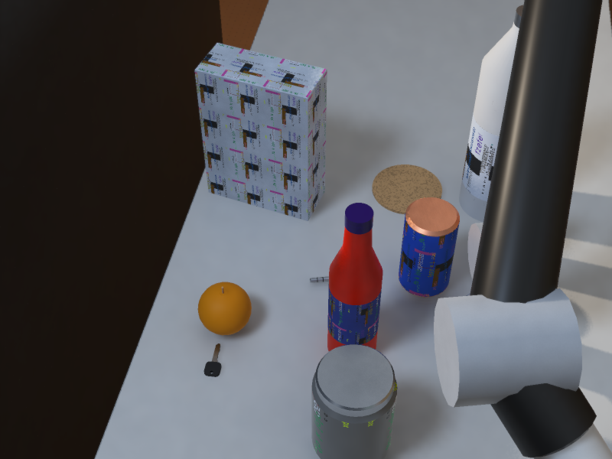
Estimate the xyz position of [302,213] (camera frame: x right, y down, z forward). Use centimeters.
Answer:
(-0.5, -2.2, 123.2)

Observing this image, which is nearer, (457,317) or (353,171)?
(457,317)

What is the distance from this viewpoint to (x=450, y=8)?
1.608 metres

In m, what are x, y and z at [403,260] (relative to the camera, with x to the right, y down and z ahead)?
(0.123, 0.039, 1.120)

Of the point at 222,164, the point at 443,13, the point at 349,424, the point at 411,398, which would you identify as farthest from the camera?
the point at 443,13

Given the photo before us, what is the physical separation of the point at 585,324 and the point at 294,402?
380 millimetres

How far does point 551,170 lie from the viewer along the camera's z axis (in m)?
0.620

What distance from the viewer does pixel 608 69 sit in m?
1.481

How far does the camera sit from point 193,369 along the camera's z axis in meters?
1.069

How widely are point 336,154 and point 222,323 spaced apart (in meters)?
0.380

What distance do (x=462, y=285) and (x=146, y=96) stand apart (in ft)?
2.922

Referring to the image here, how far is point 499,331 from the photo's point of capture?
579 millimetres

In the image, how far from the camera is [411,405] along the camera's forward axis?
3.388 feet

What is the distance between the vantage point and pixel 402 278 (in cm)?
114.1

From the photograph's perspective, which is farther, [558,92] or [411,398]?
[411,398]

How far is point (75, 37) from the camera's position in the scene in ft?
4.616

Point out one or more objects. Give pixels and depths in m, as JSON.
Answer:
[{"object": "box", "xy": [263, 129], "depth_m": 1.149}, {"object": "can", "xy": [428, 246], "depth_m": 1.071}]

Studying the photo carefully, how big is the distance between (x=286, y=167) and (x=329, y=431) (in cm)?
39.3
